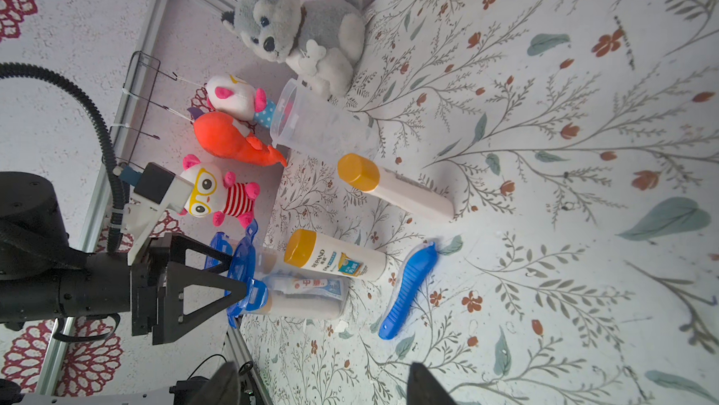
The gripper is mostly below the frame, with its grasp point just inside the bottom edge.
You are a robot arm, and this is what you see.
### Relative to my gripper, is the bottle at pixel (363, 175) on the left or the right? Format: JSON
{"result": "right"}

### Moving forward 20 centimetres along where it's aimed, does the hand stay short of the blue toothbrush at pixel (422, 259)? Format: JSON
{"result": false}

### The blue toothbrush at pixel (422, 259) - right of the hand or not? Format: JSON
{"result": true}

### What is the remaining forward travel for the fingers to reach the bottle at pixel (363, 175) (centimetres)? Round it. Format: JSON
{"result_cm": 15}

